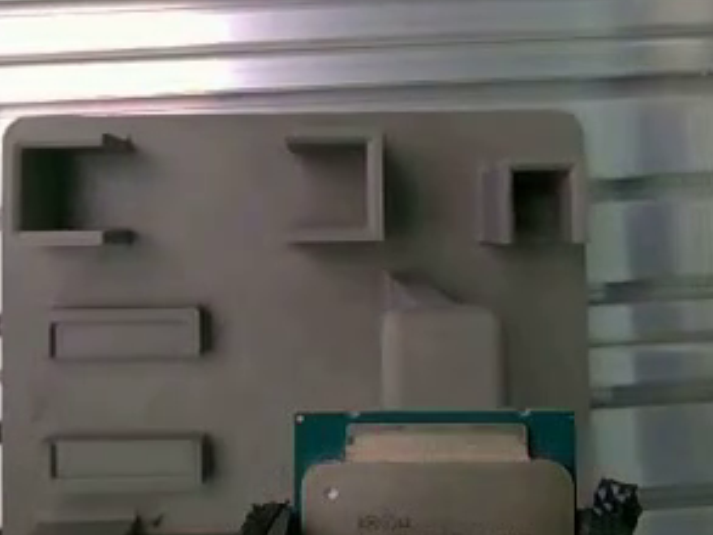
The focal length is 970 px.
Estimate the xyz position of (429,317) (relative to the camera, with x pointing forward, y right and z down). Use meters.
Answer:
(0.226, 0.017, 0.011)

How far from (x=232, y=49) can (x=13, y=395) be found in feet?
0.50

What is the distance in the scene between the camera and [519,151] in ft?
1.19

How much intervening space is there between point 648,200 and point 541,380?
0.266 ft

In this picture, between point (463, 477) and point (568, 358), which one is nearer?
point (463, 477)

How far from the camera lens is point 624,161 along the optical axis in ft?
1.22

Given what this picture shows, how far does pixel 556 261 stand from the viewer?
0.37 m

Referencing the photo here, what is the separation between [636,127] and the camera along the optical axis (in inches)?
14.54

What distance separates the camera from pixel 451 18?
36.6cm

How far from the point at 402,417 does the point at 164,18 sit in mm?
248

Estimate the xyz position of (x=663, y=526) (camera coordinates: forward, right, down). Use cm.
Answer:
(37.9, 11.8, 9.9)

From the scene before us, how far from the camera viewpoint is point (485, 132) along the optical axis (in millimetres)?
362

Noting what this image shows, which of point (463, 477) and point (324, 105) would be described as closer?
point (463, 477)

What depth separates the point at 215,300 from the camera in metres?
0.36

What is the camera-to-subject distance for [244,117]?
36.0cm

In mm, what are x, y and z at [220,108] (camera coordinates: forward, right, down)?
(367, -52, -61)

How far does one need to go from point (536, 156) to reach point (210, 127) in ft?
0.41

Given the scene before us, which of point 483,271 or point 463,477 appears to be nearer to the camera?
point 463,477

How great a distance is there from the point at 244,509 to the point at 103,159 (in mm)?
141

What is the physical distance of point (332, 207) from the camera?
0.36 m
